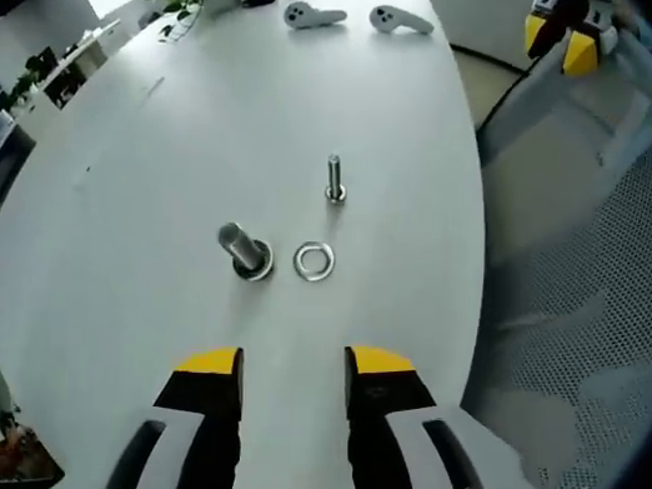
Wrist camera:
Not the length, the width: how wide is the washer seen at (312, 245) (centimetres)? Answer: 3.5 cm
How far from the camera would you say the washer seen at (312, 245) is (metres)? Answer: 0.235 m
